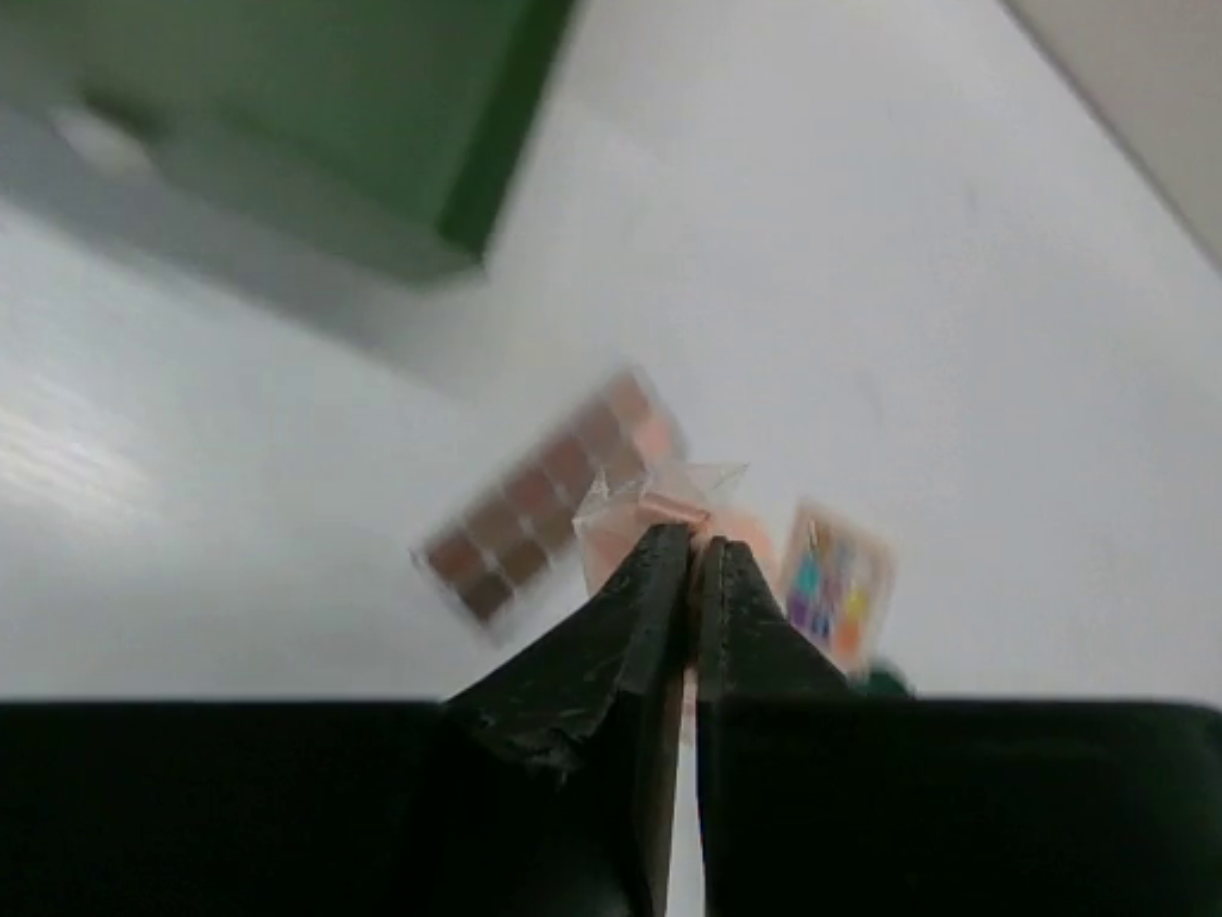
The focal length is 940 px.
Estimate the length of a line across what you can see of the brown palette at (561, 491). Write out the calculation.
Real size: about 12.6 cm
Opposite edges: (450, 590), (658, 405)
Size in the image = sqrt((658 - 450)^2 + (590 - 405)^2) = 278 px
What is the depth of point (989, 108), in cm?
62.0
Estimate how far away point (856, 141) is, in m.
0.537
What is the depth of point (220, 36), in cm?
27.1
